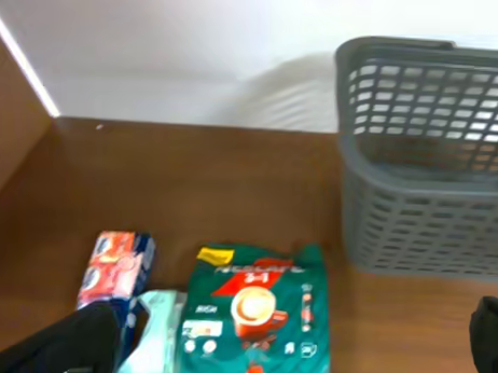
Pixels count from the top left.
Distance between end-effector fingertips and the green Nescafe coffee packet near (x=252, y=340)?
39.1 cm away.

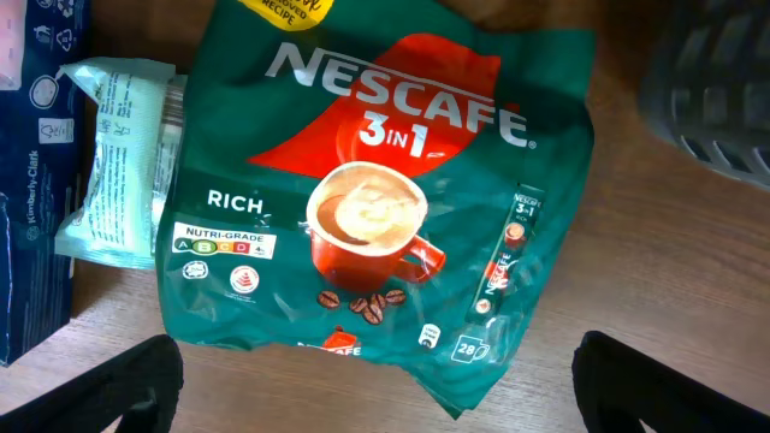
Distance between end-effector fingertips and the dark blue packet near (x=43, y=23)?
22.7 cm away.

